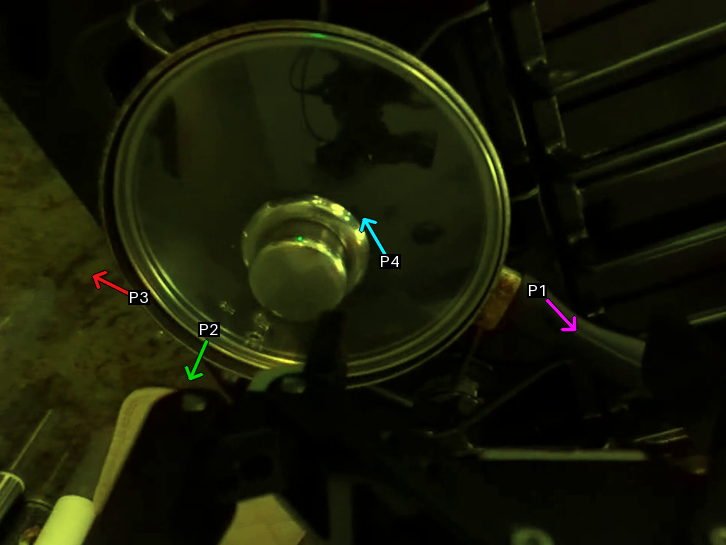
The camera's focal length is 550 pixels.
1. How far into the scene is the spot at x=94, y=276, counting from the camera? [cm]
42.2
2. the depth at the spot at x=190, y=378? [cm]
47.3
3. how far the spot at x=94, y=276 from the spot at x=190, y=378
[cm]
11.3
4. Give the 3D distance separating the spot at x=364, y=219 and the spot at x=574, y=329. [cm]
13.1
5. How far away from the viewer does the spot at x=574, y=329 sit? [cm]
29.8
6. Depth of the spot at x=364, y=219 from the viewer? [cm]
27.0
